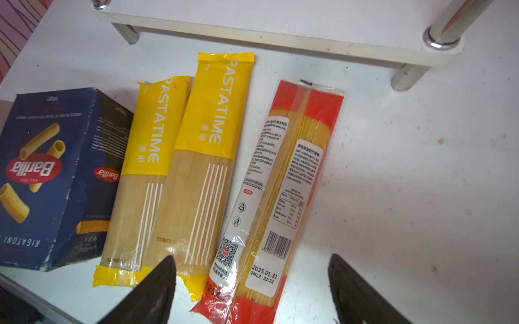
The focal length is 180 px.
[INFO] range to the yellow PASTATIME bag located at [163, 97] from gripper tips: 0.254 meters
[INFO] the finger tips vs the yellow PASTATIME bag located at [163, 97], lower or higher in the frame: lower
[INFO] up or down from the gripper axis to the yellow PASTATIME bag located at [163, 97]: up
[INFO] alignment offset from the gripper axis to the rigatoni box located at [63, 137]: left 0.223 meters / up 0.012 meters
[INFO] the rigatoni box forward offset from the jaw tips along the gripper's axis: 0.151 meters
